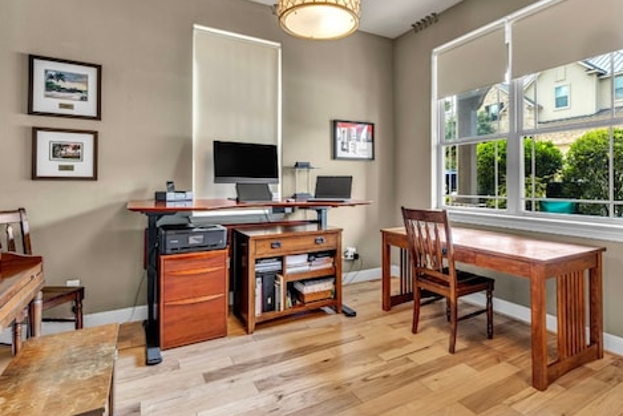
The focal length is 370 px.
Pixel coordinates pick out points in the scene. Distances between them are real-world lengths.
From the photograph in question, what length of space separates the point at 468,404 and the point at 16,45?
3.59 meters

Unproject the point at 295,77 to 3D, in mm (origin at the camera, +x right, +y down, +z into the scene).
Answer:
(-145, -1285, 3559)

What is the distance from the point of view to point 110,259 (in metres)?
2.99

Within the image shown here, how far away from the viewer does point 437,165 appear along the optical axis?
3713 millimetres

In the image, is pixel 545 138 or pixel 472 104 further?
pixel 472 104

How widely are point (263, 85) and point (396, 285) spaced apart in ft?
7.88

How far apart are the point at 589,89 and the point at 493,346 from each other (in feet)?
6.20

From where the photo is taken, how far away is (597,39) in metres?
2.24

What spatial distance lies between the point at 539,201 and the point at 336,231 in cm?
163

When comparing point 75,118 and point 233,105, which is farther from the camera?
point 233,105

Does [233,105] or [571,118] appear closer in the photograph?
[571,118]

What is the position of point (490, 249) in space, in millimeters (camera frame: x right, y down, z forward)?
(1146, 257, 2289)

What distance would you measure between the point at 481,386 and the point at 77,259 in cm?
284

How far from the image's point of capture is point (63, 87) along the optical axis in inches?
108

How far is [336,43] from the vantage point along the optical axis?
375 cm

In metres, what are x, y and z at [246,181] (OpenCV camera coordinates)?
(-0.51, -0.22, 3.02)

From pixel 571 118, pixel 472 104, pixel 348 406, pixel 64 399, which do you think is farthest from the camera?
pixel 472 104

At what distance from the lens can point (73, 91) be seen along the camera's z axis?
9.09ft

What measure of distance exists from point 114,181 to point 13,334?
3.78 feet

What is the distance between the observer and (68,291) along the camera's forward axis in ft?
8.30

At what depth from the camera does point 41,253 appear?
110 inches

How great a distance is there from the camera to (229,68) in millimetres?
3276

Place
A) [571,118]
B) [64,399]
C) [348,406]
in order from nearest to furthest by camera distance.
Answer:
[64,399] → [348,406] → [571,118]
